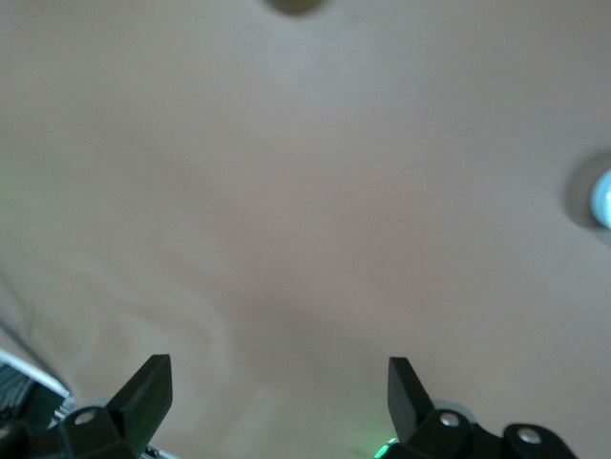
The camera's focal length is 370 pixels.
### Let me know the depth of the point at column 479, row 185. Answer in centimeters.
55

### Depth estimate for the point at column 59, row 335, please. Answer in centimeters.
63

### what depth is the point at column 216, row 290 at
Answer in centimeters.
60

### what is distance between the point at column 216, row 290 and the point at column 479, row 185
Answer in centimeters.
44

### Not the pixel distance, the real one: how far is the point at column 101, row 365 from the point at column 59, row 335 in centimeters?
9

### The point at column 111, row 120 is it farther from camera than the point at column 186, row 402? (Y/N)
N

